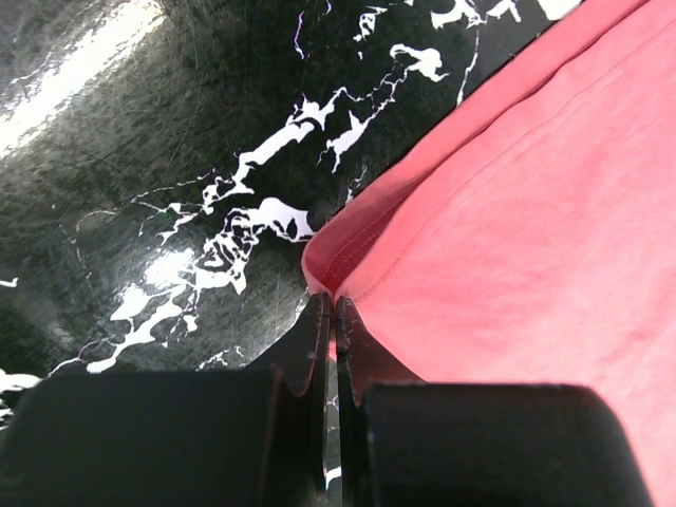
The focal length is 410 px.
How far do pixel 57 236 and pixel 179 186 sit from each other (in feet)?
0.14

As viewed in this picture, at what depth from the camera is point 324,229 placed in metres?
0.16

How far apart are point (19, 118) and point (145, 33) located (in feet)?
0.15

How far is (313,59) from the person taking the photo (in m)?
0.14

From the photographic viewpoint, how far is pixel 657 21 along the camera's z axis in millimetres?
161

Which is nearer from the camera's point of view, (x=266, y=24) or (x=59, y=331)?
(x=266, y=24)

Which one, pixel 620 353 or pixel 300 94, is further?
pixel 620 353

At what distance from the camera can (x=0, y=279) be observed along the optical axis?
0.460 feet

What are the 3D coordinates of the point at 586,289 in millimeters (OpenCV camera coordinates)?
(132, 17, 217)

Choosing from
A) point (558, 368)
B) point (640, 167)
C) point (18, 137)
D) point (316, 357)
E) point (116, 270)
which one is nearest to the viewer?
point (316, 357)

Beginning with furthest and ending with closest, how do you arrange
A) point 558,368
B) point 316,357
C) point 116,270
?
point 558,368
point 116,270
point 316,357

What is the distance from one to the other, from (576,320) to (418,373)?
0.10m

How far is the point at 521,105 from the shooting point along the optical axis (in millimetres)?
159

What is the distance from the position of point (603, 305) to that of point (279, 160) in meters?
0.20

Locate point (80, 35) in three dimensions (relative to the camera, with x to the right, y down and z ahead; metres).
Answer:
(-0.076, -0.065, 0.119)

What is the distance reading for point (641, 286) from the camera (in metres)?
0.23

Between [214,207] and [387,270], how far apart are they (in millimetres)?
74

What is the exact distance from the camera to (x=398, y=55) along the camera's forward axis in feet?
0.48

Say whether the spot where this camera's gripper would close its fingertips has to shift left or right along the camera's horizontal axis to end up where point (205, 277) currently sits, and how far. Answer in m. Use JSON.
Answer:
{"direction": "left", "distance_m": 0.050}

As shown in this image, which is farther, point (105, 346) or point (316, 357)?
point (105, 346)

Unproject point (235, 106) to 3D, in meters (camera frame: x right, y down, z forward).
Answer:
(-0.035, -0.051, 0.138)

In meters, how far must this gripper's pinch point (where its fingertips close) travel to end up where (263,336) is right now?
0.04

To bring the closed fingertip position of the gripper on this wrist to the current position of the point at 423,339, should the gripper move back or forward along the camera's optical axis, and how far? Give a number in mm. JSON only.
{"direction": "forward", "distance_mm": 51}

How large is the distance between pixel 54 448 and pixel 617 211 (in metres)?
0.23

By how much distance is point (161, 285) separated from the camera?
15.6 cm

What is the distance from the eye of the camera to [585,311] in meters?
0.23

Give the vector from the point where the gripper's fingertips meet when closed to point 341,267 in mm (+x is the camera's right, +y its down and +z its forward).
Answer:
(3, -15, 15)
